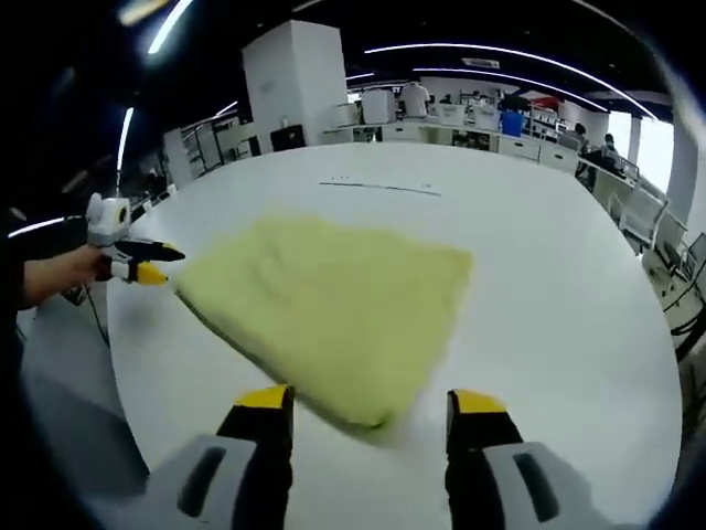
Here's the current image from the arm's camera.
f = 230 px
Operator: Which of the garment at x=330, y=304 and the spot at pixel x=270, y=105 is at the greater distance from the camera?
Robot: the spot at pixel x=270, y=105
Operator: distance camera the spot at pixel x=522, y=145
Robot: 142.7 centimeters
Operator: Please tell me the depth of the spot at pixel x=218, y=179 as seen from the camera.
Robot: 94.4 centimeters
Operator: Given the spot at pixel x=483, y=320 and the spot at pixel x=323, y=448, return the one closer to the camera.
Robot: the spot at pixel x=323, y=448
